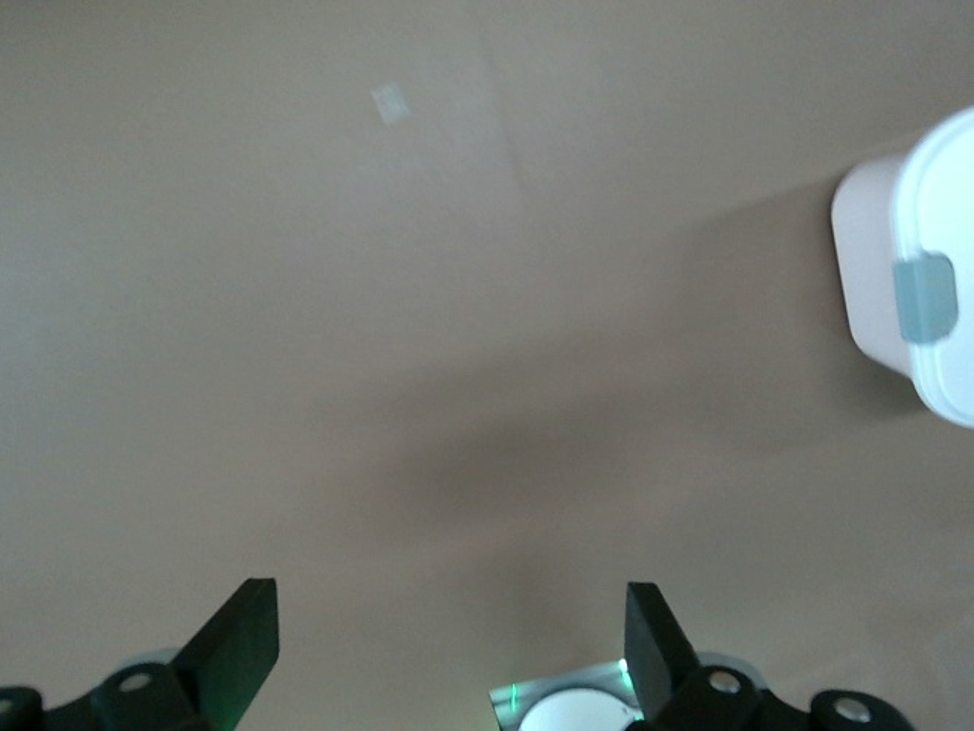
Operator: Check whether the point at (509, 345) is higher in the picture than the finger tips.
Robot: Yes.
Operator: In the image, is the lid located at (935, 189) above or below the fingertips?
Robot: Above.
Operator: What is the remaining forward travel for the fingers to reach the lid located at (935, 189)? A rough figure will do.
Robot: 26 cm.
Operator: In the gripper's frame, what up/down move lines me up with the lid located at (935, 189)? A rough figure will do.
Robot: Up by 17 cm.
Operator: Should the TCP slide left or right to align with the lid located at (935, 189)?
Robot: Right.
